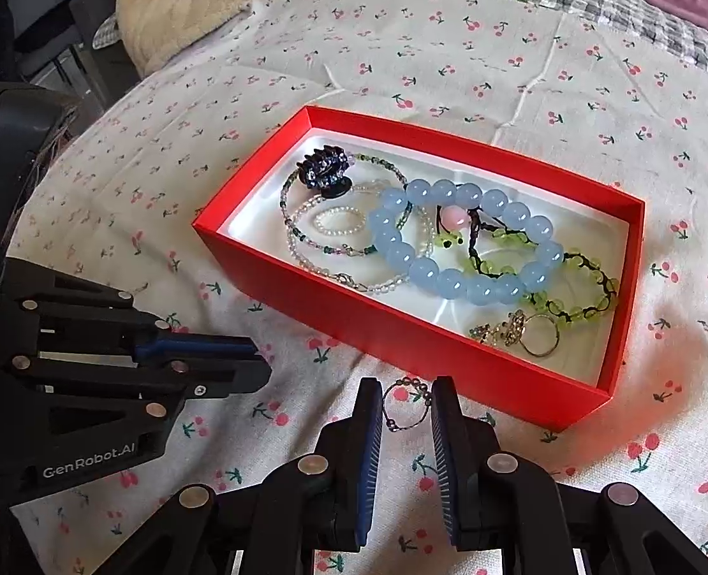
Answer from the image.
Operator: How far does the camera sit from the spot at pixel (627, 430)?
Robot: 0.120 m
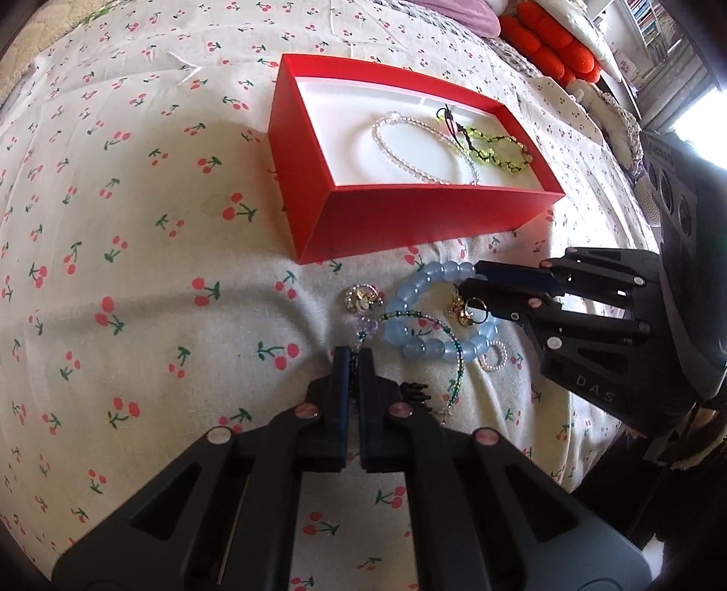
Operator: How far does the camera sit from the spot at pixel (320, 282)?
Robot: 0.127 m
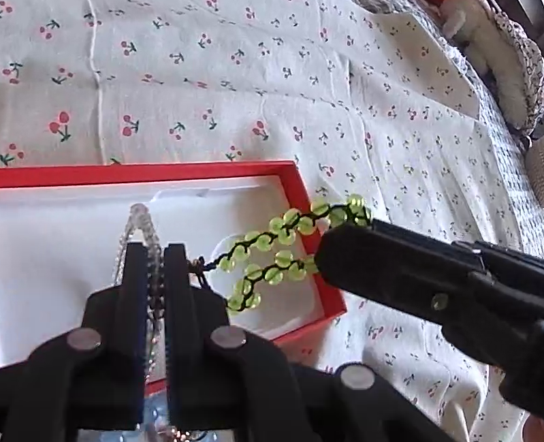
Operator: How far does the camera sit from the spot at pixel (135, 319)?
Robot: 0.084 m
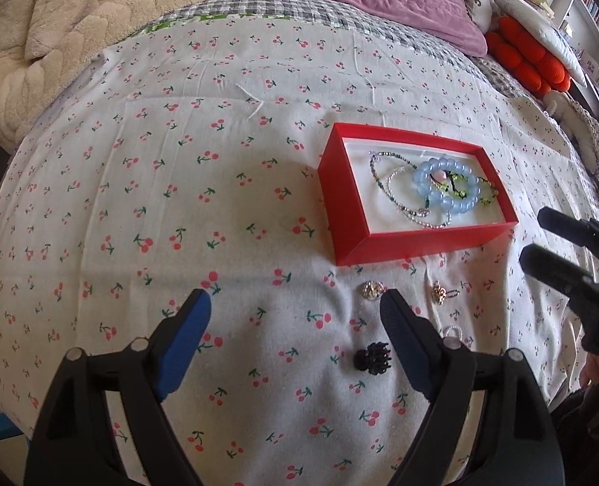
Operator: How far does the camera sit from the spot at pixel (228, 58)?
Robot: 0.256 m
